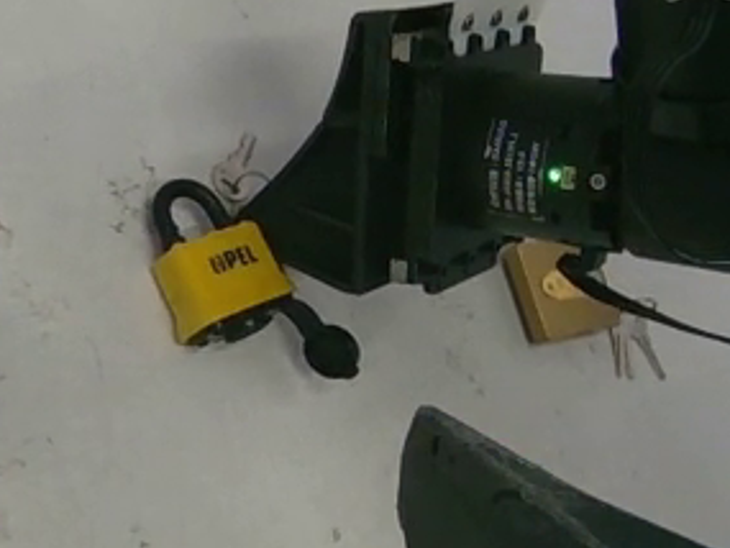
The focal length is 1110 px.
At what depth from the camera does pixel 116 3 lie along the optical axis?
469 mm

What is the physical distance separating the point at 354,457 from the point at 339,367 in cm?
4.3

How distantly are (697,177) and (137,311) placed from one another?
7.84 inches

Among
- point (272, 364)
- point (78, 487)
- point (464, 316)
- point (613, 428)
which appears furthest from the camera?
point (613, 428)

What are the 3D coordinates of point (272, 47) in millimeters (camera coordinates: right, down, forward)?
(-45, -107, 530)

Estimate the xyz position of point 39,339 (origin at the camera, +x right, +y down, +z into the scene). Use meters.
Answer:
(-0.117, 0.024, 0.388)

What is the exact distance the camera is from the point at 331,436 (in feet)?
1.553

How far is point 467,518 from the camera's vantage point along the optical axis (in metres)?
0.124

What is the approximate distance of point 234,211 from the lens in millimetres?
477

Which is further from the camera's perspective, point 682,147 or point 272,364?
point 272,364

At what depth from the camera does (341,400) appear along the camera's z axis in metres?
0.486

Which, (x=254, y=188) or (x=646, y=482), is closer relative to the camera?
(x=254, y=188)

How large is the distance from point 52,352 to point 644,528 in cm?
31.4

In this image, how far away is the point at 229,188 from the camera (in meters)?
0.479

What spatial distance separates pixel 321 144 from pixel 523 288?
0.198m

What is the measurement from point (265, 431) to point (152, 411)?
0.055 meters

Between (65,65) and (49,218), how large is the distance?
2.77 inches

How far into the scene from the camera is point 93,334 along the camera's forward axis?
405 millimetres

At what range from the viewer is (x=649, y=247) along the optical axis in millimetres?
367

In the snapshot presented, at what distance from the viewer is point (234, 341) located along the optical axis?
45.3cm

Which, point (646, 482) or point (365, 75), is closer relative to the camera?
point (365, 75)

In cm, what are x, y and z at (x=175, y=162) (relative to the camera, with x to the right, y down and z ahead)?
(-8.0, -4.7, 46.3)

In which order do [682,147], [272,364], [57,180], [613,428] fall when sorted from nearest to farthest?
[682,147]
[57,180]
[272,364]
[613,428]
